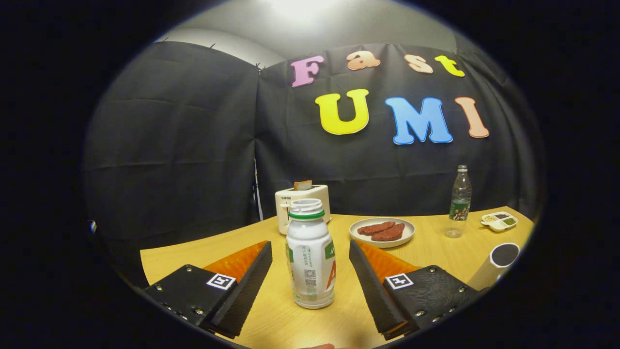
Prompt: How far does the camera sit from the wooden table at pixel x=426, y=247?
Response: 11.2 in

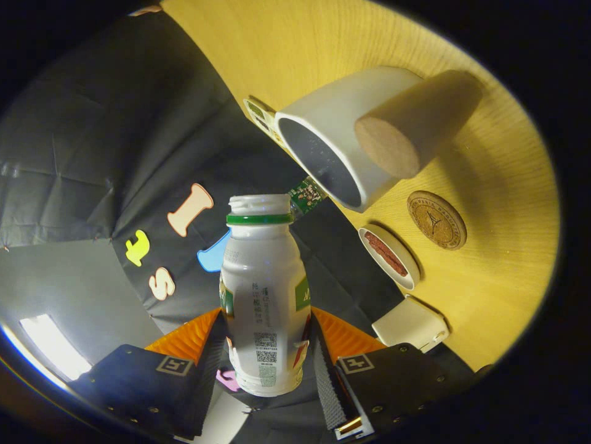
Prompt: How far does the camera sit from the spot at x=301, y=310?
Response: 4.1 in

